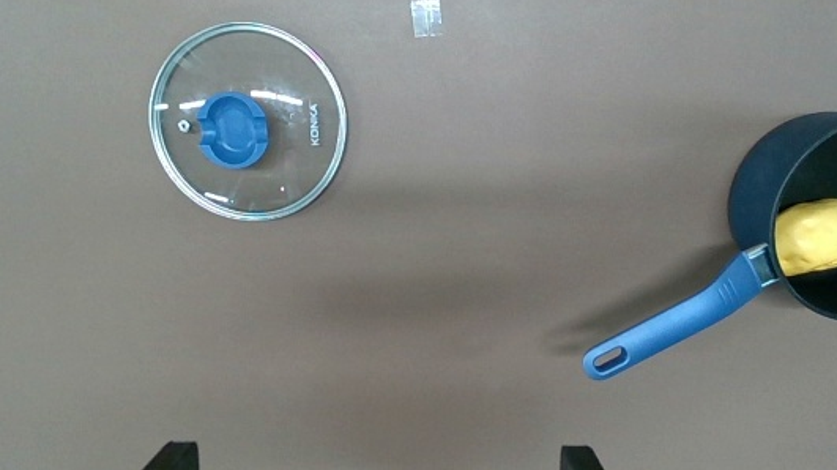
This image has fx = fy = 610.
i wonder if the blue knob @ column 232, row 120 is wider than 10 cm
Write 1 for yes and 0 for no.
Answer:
0
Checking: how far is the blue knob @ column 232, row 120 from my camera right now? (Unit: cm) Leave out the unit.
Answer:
49.1
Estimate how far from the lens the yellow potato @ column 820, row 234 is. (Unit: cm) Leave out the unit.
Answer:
51.2
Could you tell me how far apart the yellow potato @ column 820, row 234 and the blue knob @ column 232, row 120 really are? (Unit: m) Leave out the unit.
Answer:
0.499
